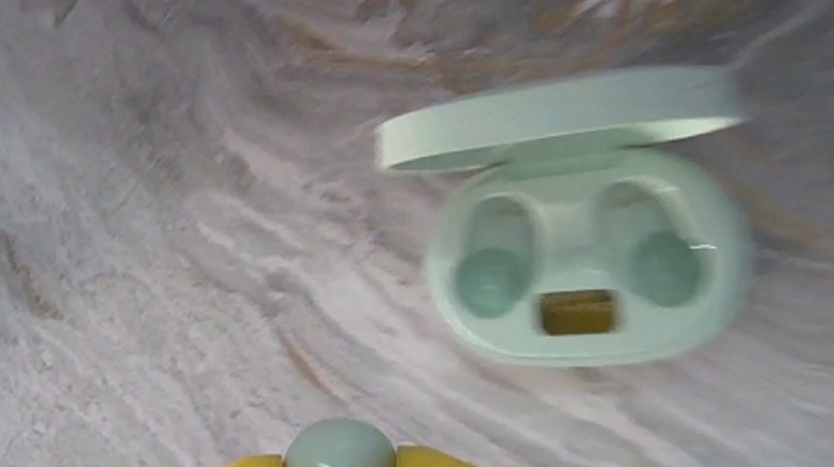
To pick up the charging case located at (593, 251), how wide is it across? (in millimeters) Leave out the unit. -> 57
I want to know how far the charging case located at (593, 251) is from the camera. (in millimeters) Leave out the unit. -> 139
